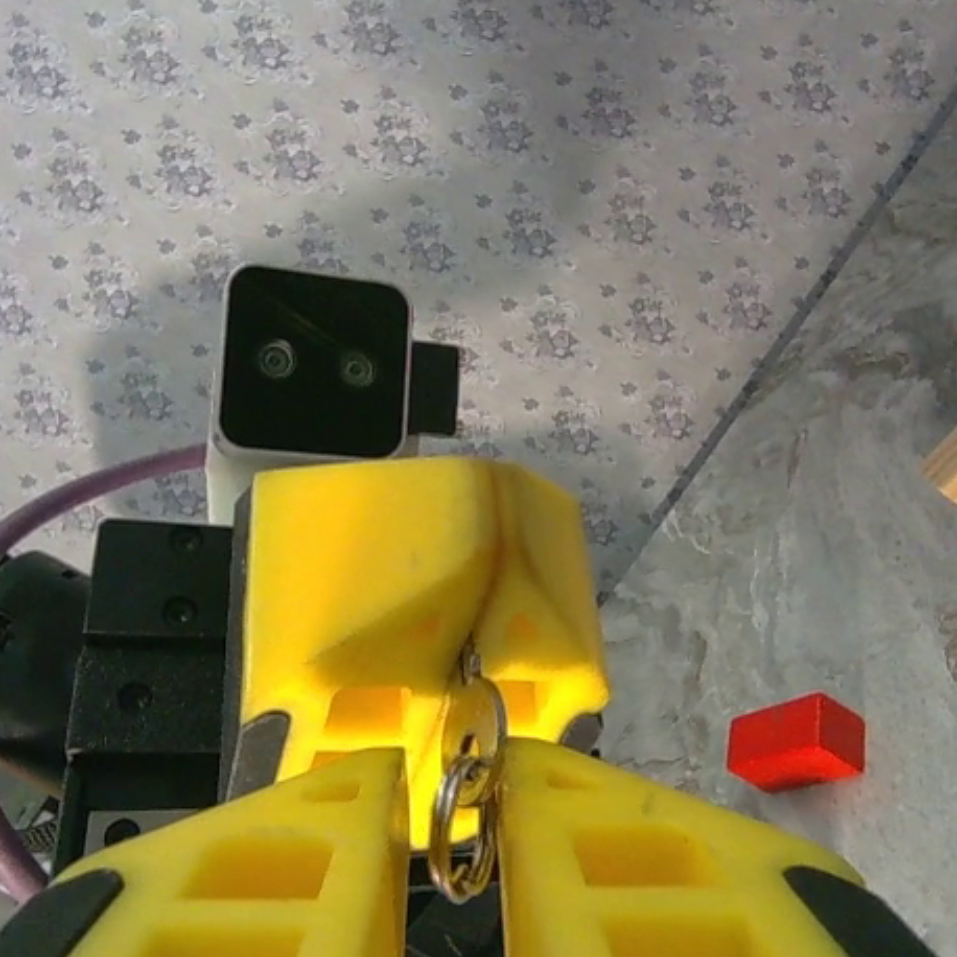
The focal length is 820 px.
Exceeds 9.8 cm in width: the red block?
No.
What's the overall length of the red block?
6.6 cm.
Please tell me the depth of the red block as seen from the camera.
Its depth is about 38.4 cm.
